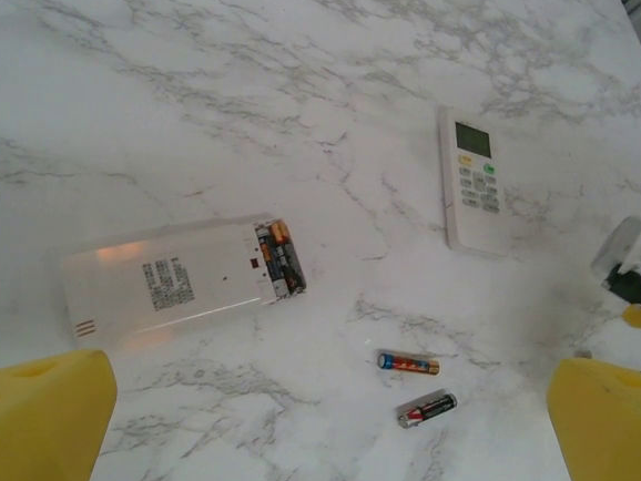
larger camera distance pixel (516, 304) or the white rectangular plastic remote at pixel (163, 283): Pixel (516, 304).
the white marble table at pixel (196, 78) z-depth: 29.8 centimeters.
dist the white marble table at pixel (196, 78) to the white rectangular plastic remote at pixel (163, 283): 15.2 centimeters.
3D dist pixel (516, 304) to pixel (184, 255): 26.1 centimeters.
